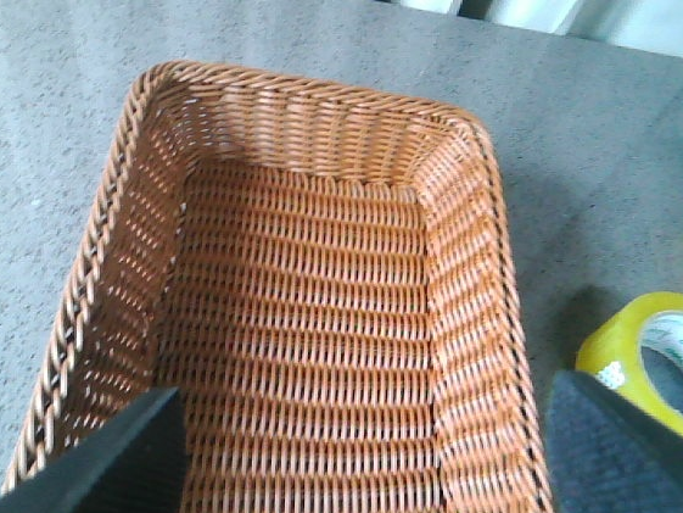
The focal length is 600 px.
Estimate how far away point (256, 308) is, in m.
0.372
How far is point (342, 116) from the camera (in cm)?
41.7
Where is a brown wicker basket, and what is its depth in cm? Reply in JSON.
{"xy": [292, 258], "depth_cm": 39.7}
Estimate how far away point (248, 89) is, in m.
0.399
